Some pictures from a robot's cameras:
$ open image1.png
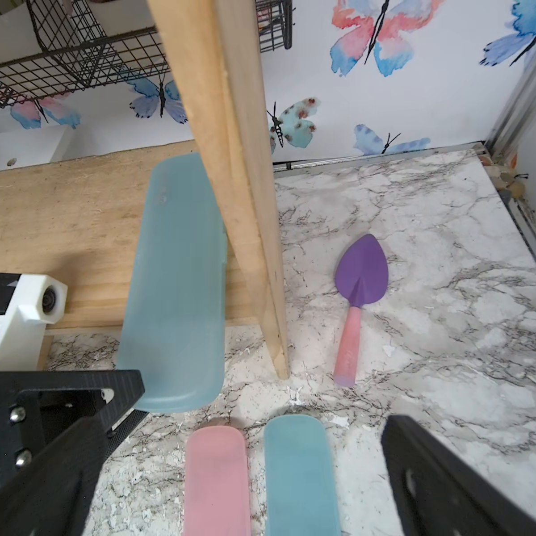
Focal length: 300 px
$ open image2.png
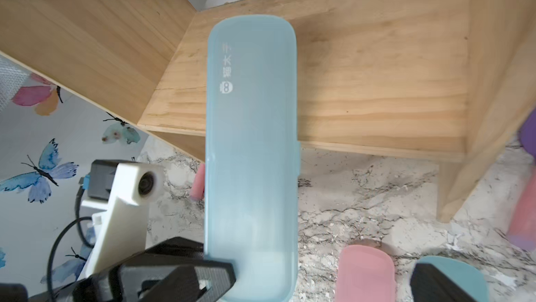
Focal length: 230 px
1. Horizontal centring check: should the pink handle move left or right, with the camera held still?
left
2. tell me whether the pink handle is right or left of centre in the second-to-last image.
right
